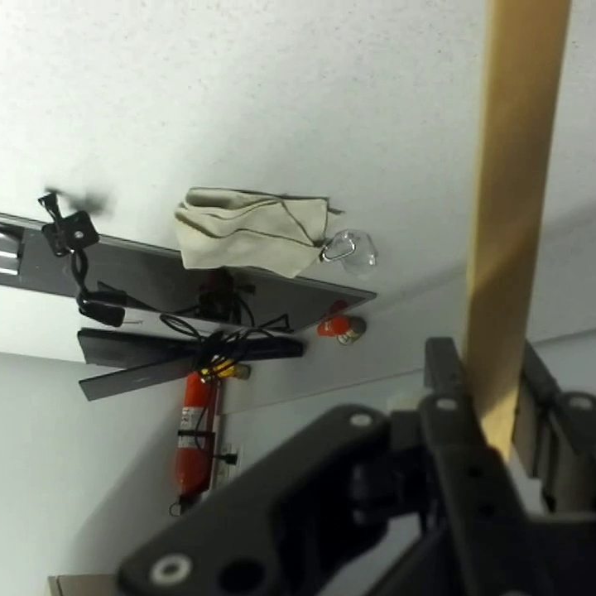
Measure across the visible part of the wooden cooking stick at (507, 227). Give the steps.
Physical span ≈ 1.4 cm
Edges: (472, 223), (539, 231)
Apparent span = √((539 - 472)² + (231 - 223)²) = 67 px
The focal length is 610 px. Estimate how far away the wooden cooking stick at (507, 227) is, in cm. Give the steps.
Distance from the camera = focal length · physical span / apparent span = 610 · 1.4 / 67 = 12.7 cm
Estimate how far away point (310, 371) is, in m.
1.16
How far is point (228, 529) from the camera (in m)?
0.09
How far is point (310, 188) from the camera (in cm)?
54.5
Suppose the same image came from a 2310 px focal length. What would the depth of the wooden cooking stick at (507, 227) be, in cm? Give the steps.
Distance from the camera = focal length · physical span / apparent span = 2310 · 1.4 / 67 = 48.3 cm
